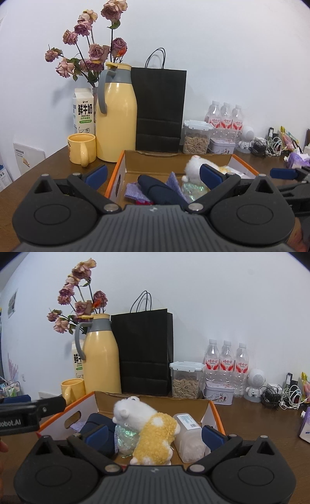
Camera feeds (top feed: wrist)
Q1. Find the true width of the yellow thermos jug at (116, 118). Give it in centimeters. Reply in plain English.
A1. To fit around the yellow thermos jug at (116, 118), the fingers should spread 13.2 centimeters.

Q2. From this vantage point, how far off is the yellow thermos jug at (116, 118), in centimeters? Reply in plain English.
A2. The yellow thermos jug at (116, 118) has a depth from the camera of 42.3 centimeters.

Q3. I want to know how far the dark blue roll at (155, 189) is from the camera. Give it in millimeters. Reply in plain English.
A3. The range from the camera to the dark blue roll at (155, 189) is 248 millimeters.

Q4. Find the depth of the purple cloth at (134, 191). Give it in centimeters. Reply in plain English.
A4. The z-distance from the camera to the purple cloth at (134, 191) is 26.9 centimeters.

